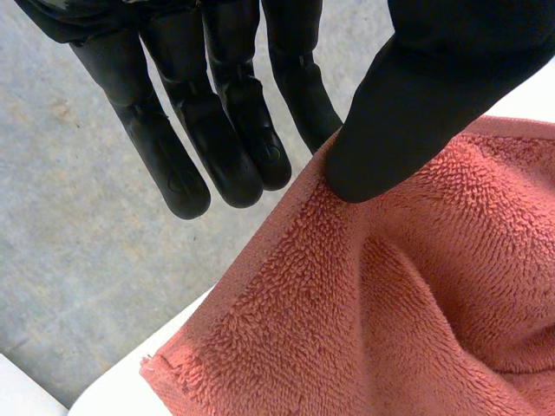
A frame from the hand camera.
<question>What distance separates the spot at 42,318 from the camera? Tell me briefly.</question>
<answer>From where the picture was taken, the spot at 42,318 is about 58.0 centimetres away.</answer>
<question>In three-dimensional space, how far apart are the spot at 5,306 and the spot at 254,224? Tell me briefly.</question>
<answer>The distance from the spot at 5,306 to the spot at 254,224 is 44.5 centimetres.</answer>
<question>Report the depth value at the spot at 16,217. Tell me briefly.</question>
<answer>From where the picture was taken, the spot at 16,217 is about 55.0 centimetres away.</answer>
